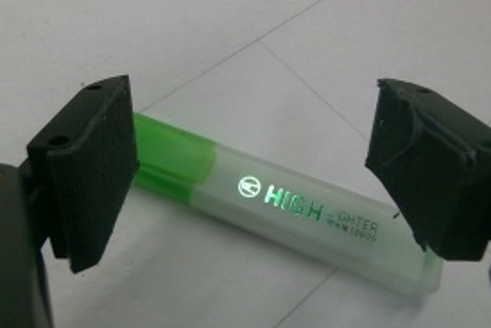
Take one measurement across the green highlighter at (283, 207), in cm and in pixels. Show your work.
Physical size ≈ 2.4 cm
Edges: (271, 238), (298, 172)
Apparent size = √((298 − 271)² + (238 − 172)²) = 71 px
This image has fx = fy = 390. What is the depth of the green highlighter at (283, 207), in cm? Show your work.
Depth = focal length × physical size / apparent size = 390 × 2.4 / 71 = 13.2 cm
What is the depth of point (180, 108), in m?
0.16
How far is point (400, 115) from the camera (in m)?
0.10
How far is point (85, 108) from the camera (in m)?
0.09
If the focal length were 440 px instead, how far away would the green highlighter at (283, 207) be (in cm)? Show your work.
Depth = focal length × physical size / apparent size = 440 × 2.4 / 71 = 14.9 cm
